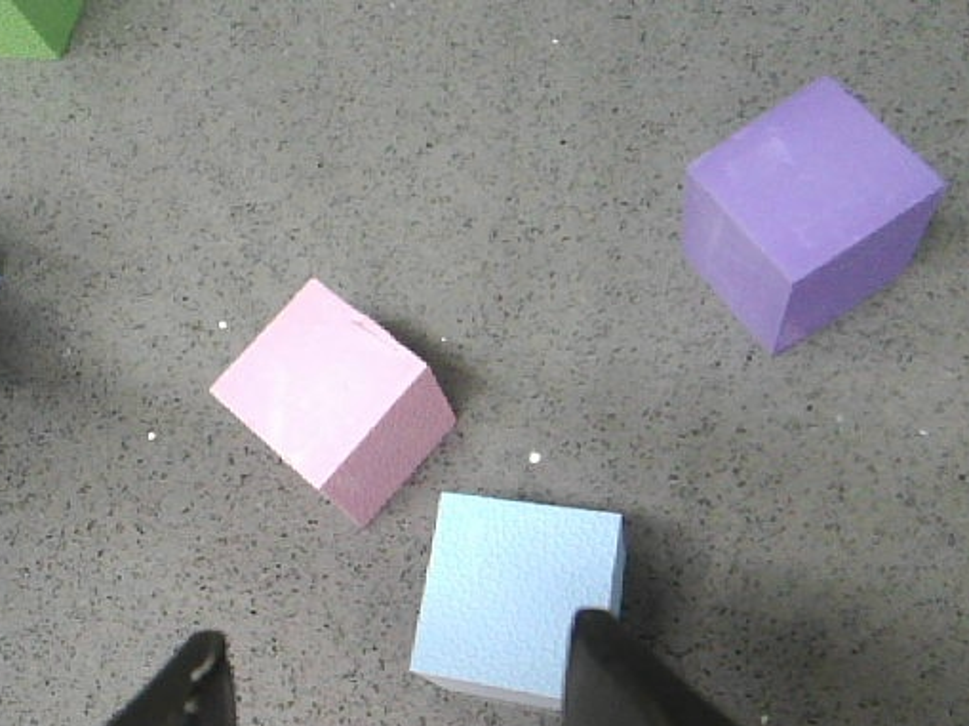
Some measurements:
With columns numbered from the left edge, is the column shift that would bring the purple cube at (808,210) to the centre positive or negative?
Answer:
negative
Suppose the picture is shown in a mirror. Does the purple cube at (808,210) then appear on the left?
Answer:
yes
